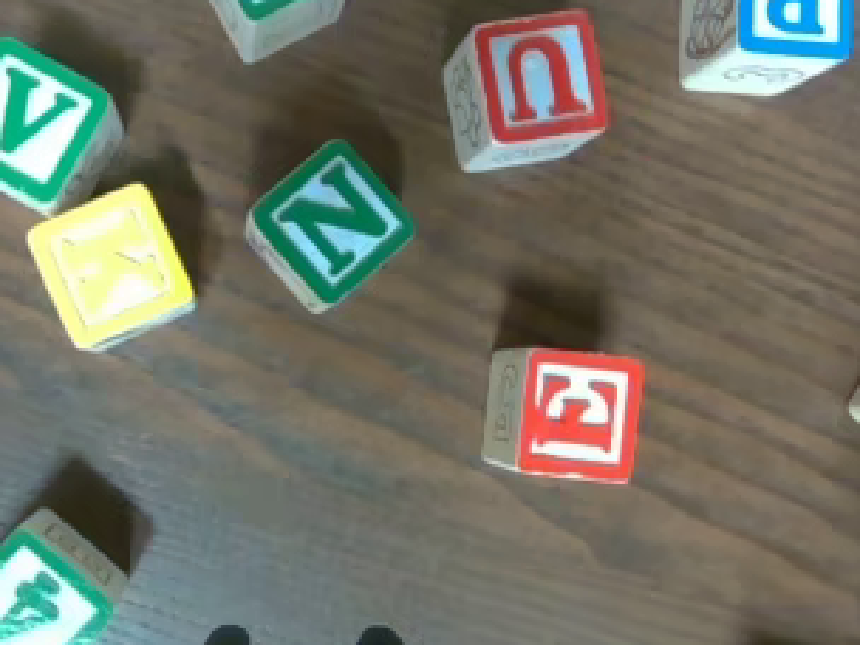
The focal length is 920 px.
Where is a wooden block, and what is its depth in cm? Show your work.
Pixel: (108, 264)
Endpoints: (82, 204), (138, 331)
Span in the image = sqrt((138 - 82)^2 + (331 - 204)^2) = 139 px
True span: about 3.2 cm
Distance = focal length * true span / span in the image = 920 * 3.2 / 139 = 21.2 cm
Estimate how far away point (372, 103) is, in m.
0.248
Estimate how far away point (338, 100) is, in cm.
24.7
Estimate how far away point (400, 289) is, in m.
0.247
